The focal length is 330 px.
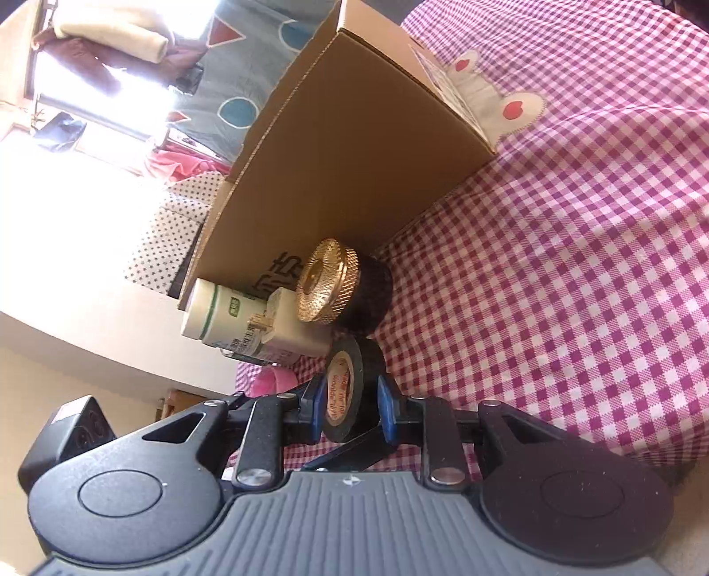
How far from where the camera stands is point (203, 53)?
950 millimetres

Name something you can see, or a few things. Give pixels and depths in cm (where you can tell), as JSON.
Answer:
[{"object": "roll", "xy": [350, 390]}, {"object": "checked cloth", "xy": [576, 266], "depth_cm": 10.6}]

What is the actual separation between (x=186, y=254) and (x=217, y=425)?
122.8 centimetres

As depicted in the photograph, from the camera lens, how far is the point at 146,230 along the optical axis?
1065 mm

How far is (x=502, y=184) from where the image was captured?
0.499 feet

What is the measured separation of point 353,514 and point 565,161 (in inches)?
6.18

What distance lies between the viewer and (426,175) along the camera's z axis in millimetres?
174

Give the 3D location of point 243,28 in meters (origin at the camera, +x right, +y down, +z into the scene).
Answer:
(-0.477, -1.205, 1.022)

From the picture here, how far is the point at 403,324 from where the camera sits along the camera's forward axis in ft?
0.60

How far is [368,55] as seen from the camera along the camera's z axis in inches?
4.49

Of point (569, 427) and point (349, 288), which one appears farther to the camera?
point (349, 288)

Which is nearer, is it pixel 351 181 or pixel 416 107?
pixel 416 107

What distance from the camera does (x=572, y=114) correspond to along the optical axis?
0.392 feet

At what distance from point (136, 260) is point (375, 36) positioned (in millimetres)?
1173

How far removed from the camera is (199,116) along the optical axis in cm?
139.7

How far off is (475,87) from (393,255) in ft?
0.47

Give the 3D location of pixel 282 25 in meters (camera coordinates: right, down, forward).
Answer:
(-0.299, -1.189, 1.023)

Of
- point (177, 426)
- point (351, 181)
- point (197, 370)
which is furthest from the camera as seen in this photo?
point (197, 370)
